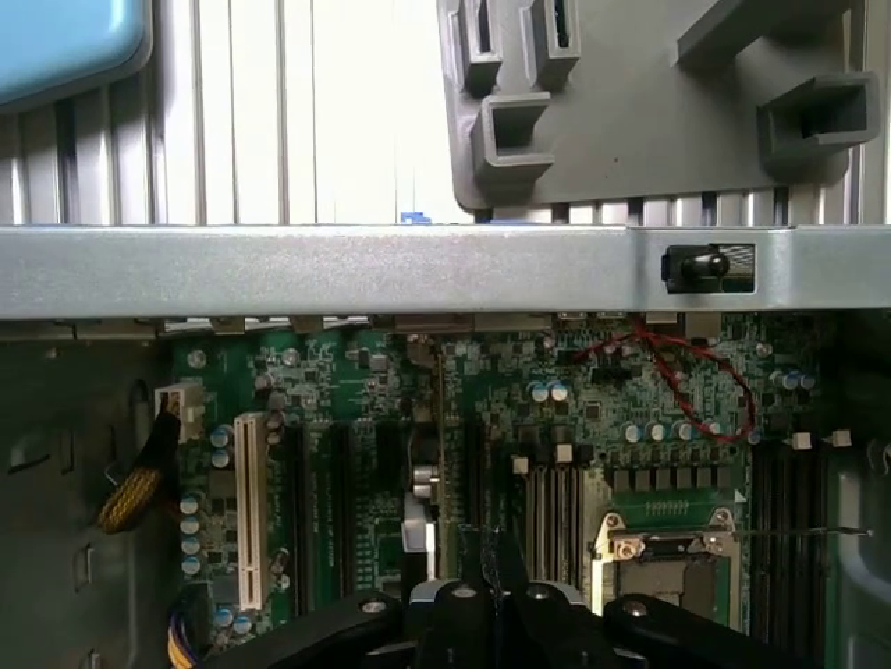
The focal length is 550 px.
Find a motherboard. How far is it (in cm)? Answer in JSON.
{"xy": [344, 446], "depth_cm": 24.9}
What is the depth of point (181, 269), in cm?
9.9
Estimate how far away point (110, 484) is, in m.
0.206
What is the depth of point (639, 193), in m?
0.275
